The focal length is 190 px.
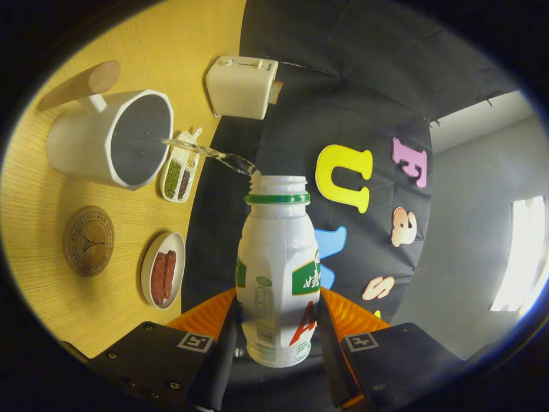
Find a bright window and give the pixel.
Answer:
(529, 253)

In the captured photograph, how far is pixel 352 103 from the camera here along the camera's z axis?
0.86 metres

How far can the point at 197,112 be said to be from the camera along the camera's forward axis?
406mm

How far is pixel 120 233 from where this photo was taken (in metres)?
0.19

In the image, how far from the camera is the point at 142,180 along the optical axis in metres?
0.10

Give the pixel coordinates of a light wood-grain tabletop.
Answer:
(47, 200)

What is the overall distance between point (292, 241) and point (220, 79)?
0.45 metres

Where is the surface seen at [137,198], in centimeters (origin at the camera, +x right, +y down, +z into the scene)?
(-20.4, -1.6, 23.5)

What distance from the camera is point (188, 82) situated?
0.28 metres

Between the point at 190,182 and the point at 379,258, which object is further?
the point at 379,258

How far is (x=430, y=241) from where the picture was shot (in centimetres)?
104.7

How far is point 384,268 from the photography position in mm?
810

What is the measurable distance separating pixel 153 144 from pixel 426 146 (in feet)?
4.87

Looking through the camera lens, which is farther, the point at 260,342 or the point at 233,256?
the point at 233,256

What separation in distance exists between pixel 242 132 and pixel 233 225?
1.414 feet

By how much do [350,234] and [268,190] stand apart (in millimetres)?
773

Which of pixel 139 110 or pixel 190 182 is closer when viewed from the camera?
pixel 139 110

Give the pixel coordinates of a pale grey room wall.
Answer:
(465,241)

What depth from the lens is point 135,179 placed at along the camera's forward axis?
0.10 meters

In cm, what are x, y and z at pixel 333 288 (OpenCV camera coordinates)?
(25.8, 41.3, 75.0)
